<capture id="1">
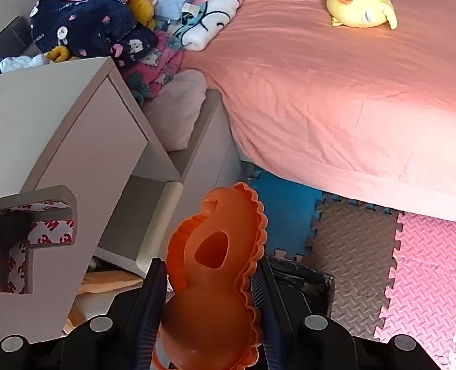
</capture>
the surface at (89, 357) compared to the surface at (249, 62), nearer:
the surface at (89, 357)
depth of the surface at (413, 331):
71.0 centimetres
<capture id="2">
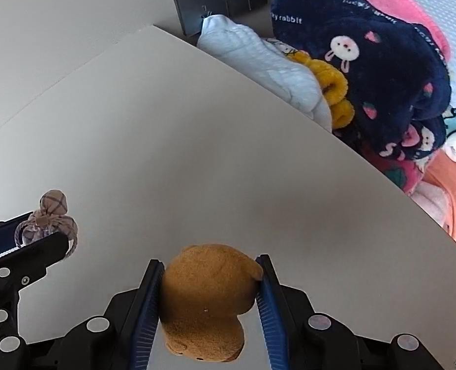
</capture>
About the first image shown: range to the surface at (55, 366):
5.8 centimetres
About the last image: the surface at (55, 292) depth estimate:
19.3 centimetres
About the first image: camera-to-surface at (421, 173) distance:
70.0 centimetres
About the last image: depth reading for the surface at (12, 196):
24.8 centimetres
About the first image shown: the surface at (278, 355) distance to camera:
7.0 centimetres
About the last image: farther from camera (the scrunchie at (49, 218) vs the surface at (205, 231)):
the surface at (205, 231)
